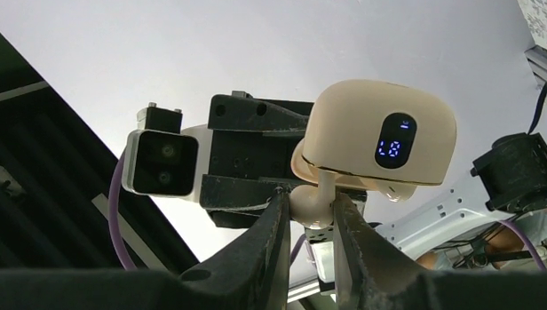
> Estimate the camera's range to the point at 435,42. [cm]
68.6
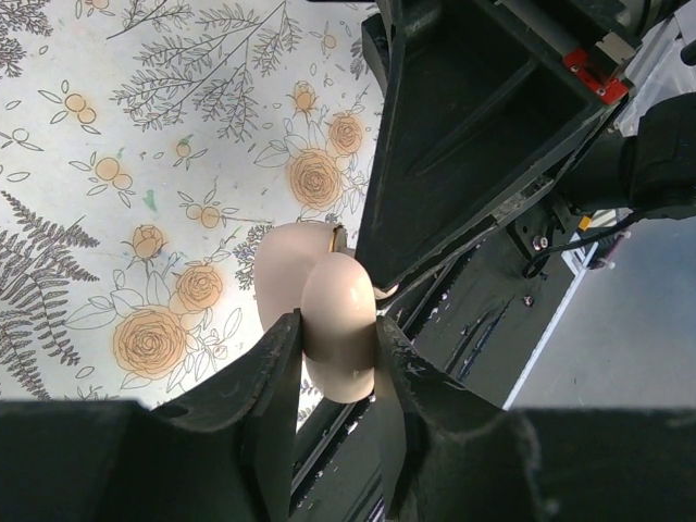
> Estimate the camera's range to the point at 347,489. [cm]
33.2
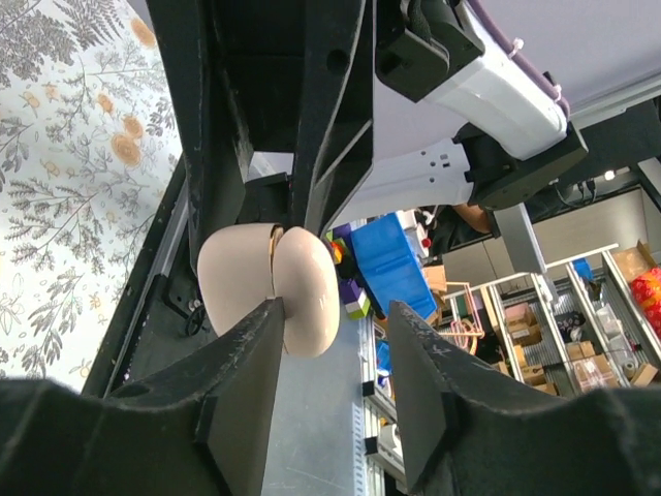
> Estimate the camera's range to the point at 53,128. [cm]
43.0
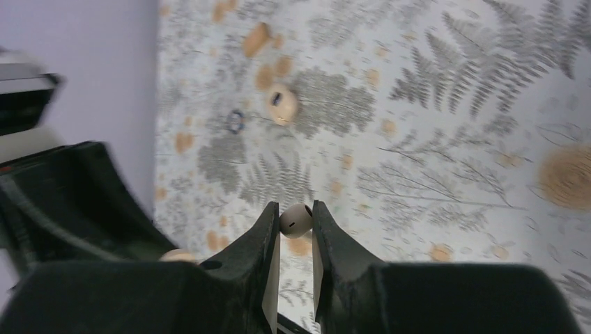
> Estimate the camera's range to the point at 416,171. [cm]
29.3
